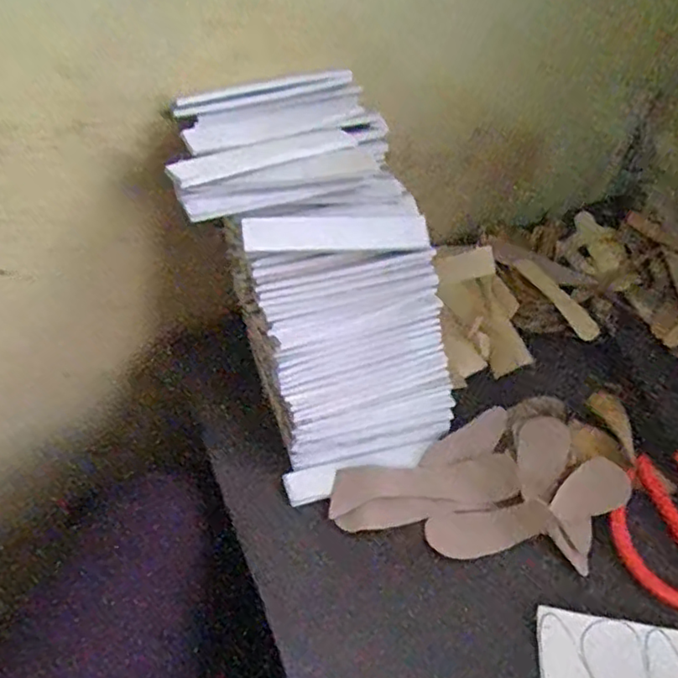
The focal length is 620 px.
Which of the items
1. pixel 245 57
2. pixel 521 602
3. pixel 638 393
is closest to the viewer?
pixel 521 602

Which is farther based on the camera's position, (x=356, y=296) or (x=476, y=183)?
(x=476, y=183)

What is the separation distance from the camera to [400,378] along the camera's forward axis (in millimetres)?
395

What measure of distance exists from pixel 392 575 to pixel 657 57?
0.47 m

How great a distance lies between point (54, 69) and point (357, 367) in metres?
0.23

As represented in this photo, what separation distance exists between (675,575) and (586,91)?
0.39 m

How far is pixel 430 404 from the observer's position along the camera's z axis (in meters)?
0.40

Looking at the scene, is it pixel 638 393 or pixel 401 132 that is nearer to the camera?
pixel 638 393

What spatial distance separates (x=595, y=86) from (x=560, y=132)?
46 mm

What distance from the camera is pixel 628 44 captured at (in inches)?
20.44

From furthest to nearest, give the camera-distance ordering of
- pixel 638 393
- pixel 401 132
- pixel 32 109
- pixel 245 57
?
pixel 401 132
pixel 638 393
pixel 245 57
pixel 32 109

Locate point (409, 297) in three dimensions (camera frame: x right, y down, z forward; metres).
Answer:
(0.043, -0.025, 0.379)

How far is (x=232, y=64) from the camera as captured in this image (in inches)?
15.52

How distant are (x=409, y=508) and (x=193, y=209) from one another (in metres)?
0.22

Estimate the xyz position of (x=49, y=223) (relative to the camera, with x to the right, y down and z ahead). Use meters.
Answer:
(-0.191, -0.076, 0.410)

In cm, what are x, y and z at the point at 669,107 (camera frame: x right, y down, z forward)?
(28.2, -19.7, 53.0)

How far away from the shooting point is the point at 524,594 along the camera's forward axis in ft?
1.17

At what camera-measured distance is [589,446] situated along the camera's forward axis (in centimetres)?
41.3

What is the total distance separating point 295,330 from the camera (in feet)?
1.18

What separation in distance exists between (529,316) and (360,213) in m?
0.19

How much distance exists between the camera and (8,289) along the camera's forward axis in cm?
43.4

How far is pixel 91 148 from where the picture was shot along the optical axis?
1.226ft

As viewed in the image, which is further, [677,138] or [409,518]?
[677,138]
